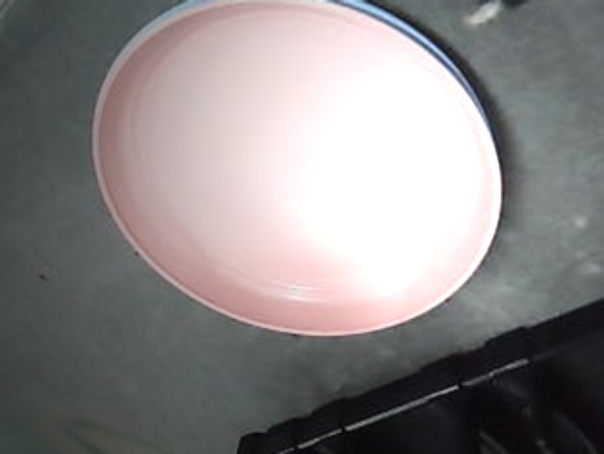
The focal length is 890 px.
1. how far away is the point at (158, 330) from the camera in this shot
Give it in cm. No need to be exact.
58 cm
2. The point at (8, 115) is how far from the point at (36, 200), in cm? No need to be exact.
6 cm
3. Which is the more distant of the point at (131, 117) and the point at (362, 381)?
the point at (362, 381)
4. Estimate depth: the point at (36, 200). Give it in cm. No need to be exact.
53 cm
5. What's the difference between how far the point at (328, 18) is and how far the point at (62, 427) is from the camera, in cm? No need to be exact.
16 cm
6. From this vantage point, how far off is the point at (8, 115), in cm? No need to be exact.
49 cm
